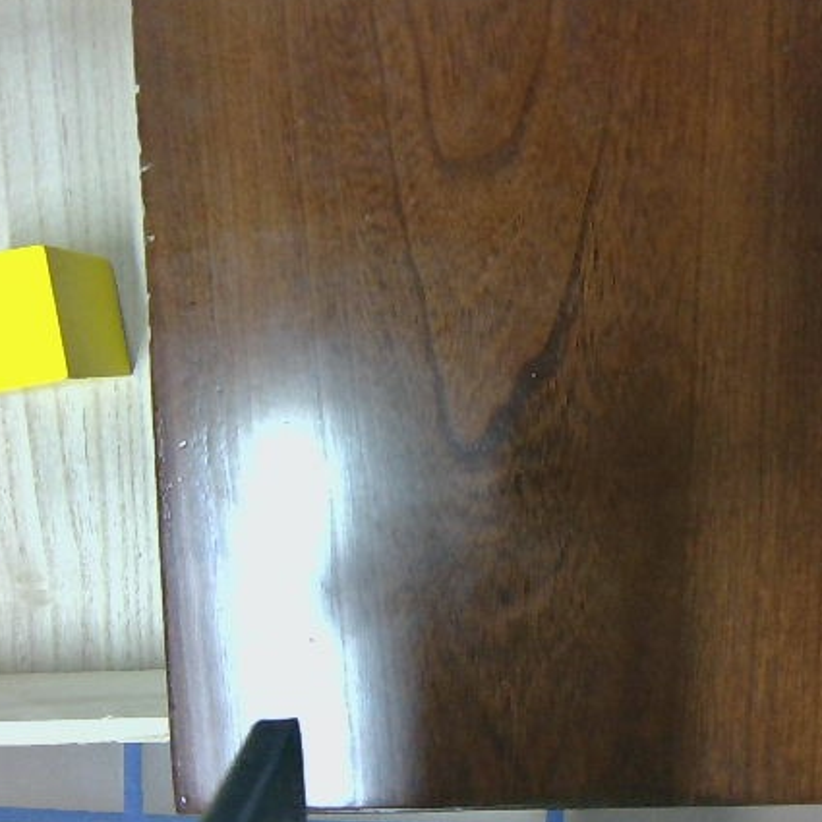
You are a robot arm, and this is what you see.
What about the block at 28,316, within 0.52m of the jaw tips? yes
